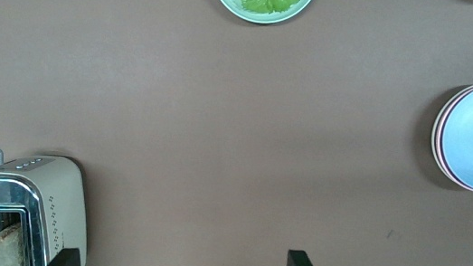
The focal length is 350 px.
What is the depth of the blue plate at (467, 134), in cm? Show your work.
Physical size: about 16.0 cm
Opposite edges: (466, 94), (466, 185)
Size in the image = 185 - 94 = 91 px
Depth = focal length * physical size / size in the image = 350 * 16.0 / 91 = 61.5 cm
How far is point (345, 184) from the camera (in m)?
0.676
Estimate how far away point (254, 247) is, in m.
0.694
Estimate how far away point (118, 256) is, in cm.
70.3
